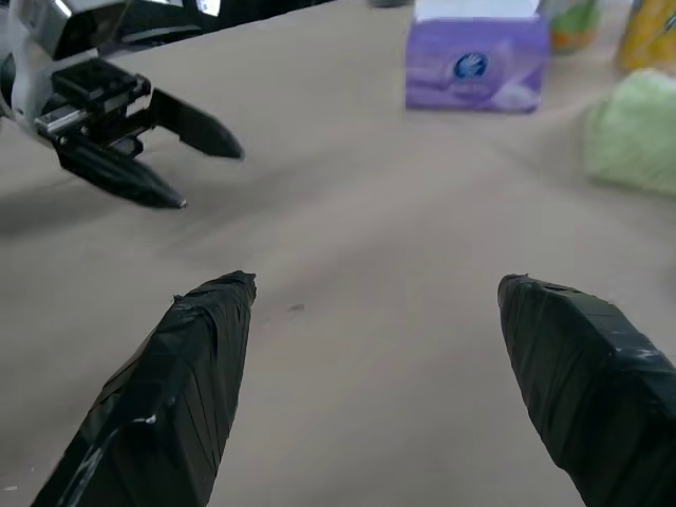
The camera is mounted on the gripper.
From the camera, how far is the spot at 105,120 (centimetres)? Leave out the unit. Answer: 27.1
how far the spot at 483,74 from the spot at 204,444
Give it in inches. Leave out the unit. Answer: 14.6
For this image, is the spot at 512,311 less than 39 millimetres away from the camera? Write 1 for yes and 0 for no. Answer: 0
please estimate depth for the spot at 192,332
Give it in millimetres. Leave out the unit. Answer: 68
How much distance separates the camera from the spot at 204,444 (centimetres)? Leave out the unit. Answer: 6.7
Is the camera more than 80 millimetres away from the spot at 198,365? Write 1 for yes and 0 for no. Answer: 0
